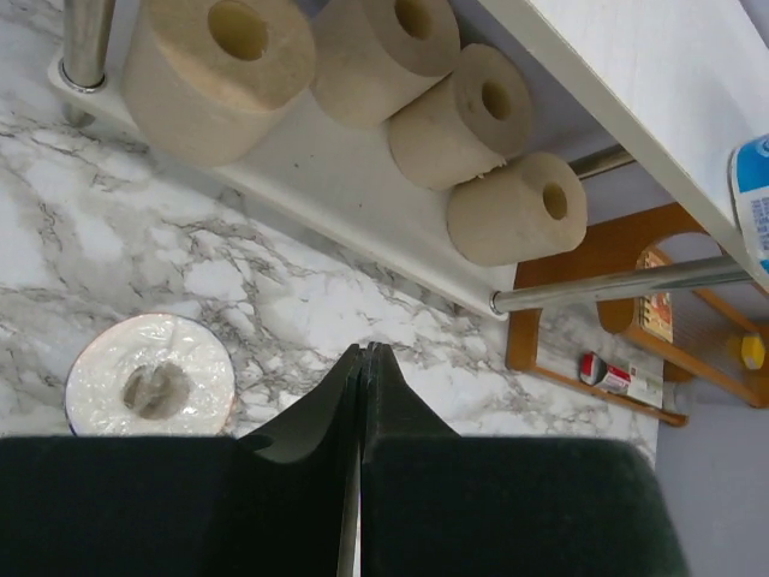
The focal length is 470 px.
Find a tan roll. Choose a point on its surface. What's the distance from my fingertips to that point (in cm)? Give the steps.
Where the fingertips would meet: pixel (366, 353), depth ≈ 14.9 cm
Tan roll: pixel (218, 71), depth ≈ 29.6 cm
Ahead = object depth - fingertip depth = 29.6 - 14.9 = 14.7 cm
Right of the fingertips ≈ -10.1 cm
Down from the fingertips ≈ -16.0 cm
Total distance = √(ahead² + right² + down²) = √(14.7² + (-10.1)² + (-16.0)²) = 24.0 cm
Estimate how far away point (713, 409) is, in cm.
87.0
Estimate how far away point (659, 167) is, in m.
0.26
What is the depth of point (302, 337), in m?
0.49
